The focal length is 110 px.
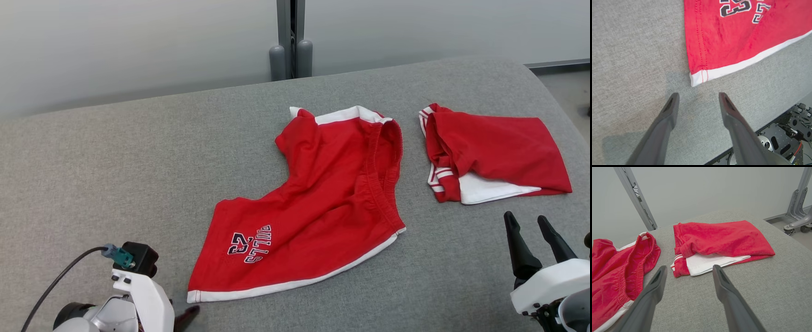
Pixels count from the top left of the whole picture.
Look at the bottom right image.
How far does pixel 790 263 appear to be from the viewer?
23.5cm

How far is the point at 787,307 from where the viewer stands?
175 mm

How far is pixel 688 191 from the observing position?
0.66 meters

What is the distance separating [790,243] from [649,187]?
2.141ft

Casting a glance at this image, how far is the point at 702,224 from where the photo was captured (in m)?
0.29

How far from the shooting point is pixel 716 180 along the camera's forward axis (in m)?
0.67

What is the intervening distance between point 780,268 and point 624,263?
352 millimetres

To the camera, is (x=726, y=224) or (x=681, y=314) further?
(x=726, y=224)

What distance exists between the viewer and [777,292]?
193 millimetres

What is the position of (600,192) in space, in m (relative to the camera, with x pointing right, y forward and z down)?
(-0.505, 0.517, -0.291)

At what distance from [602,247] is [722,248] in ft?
0.98

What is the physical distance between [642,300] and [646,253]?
23.2 centimetres

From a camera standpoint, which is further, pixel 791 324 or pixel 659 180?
pixel 659 180

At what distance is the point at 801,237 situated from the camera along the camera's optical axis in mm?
810

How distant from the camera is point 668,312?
181 millimetres

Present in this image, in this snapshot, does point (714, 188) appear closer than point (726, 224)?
No

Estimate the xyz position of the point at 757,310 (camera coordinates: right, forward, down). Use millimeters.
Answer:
(85, 176, 94)

